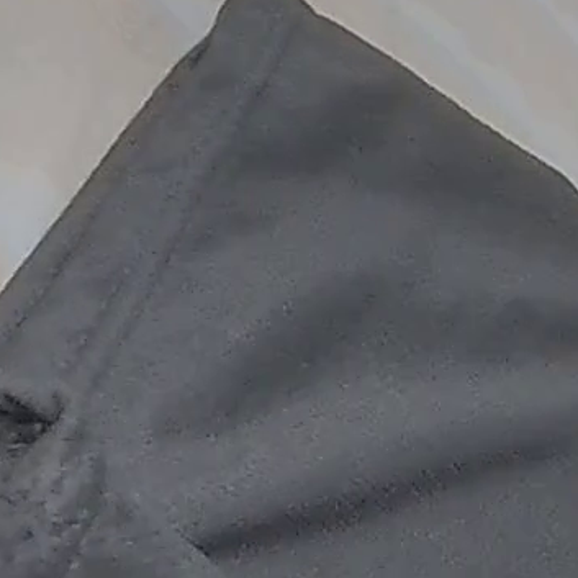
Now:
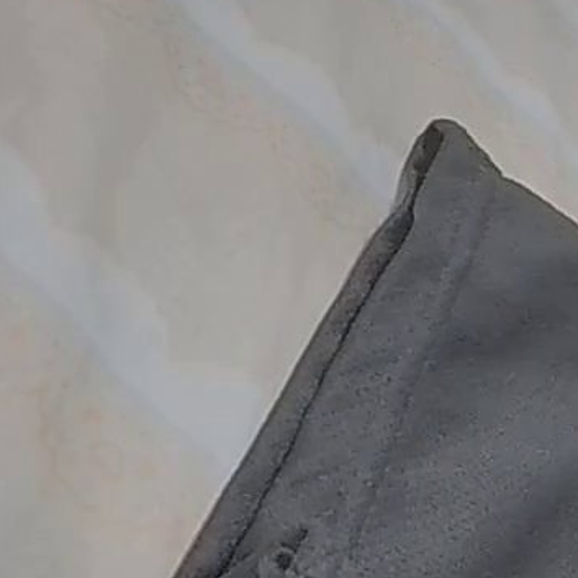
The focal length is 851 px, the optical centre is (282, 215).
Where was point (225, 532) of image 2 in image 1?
[12, 310]
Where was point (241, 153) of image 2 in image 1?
out of view
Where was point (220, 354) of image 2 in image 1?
[15, 157]
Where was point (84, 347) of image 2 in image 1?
out of view
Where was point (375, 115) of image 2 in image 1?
out of view
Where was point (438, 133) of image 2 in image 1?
out of view
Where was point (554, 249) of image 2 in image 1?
[360, 75]
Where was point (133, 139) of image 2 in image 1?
out of view
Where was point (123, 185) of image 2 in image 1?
out of view
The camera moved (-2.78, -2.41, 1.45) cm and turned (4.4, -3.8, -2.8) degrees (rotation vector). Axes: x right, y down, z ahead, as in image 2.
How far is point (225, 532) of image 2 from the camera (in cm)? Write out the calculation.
In image 1: (12, 310)
Lens distortion: too large to triangulate
Estimated depth ≈ 12.3 cm
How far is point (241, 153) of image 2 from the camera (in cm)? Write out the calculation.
In image 1: out of view, so can't triangulate
Estimated depth ≈ 16.7 cm
